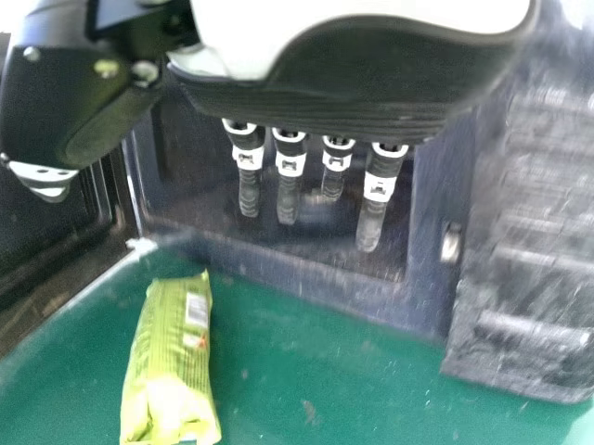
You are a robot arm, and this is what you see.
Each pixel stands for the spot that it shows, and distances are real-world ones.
**So how far is the spot at (316, 352) from the spot at (416, 324)?**
3.0 in

**So how far is the packet at pixel (172, 362) from the spot at (227, 398)?**
2.2 in

**So how far is the spot at (191, 316) from the spot at (95, 264)?**
7.1 in

**So how far is the spot at (513, 260) from the spot at (140, 387)?**
8.1 in

**If you measured from the camera, how much farther would the spot at (95, 264) be than the spot at (191, 316)?**
4.0 in

**Is the distance from the camera to the packet at pixel (172, 362) greater than the distance to the spot at (227, 398)? (Y/N)**
N

